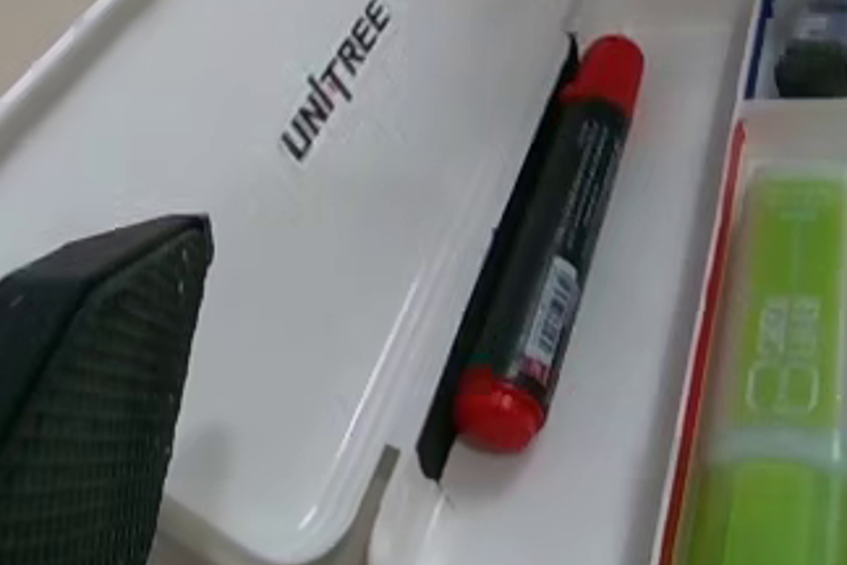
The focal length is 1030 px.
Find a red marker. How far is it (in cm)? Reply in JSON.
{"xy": [545, 244], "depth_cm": 21.0}
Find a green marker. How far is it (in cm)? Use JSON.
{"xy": [785, 406], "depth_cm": 17.1}
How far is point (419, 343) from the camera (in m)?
0.20
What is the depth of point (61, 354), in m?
0.07
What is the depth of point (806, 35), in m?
0.25
